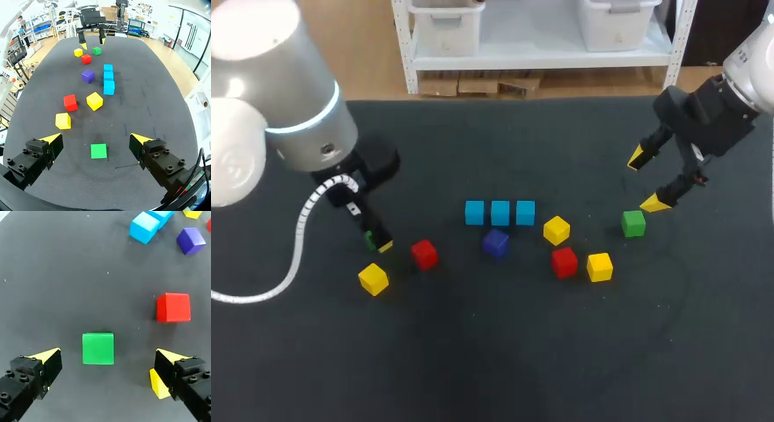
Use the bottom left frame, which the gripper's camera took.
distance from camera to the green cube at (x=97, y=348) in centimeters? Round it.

12 cm.

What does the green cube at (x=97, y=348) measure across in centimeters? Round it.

3 cm.

